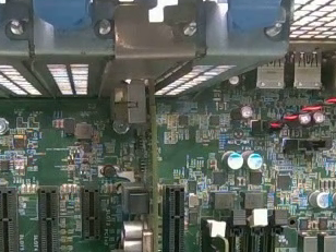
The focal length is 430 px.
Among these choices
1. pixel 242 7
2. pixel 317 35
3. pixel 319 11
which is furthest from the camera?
pixel 317 35

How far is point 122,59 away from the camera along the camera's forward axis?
0.10 meters

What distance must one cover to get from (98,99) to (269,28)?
0.378ft

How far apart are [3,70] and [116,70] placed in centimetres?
3.2

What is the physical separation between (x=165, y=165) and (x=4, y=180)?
7.9cm

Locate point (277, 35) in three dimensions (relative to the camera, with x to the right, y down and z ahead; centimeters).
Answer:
(2.6, -2.2, 11.1)

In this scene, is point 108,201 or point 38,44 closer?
point 38,44

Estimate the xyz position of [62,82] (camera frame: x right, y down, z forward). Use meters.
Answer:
(-0.037, -0.015, 0.148)

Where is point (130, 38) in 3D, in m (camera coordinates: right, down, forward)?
(-0.009, -0.020, 0.103)

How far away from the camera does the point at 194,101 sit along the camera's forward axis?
0.22 metres

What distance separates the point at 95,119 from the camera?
0.21m

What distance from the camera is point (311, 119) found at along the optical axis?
0.22 metres

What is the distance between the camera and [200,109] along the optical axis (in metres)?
0.22

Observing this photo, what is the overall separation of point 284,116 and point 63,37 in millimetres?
130

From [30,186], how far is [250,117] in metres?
0.11

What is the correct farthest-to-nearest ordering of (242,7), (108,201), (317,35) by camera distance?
(108,201) → (317,35) → (242,7)

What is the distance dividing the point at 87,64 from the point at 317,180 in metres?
0.15

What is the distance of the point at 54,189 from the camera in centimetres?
20.1

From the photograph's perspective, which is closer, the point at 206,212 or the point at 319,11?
the point at 319,11

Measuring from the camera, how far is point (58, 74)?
0.428 ft

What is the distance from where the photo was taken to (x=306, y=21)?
163 millimetres

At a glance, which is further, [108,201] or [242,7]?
[108,201]

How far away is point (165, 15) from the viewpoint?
104 mm
